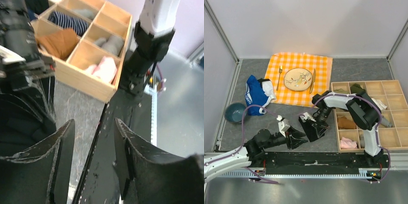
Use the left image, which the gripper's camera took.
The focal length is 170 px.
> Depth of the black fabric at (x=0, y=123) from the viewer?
around 247 mm
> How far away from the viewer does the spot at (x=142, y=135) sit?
around 354 mm
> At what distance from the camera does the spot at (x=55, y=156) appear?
around 80 mm
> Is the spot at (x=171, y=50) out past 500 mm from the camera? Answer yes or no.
yes
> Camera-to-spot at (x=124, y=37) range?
around 531 mm
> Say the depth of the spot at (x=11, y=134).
around 245 mm
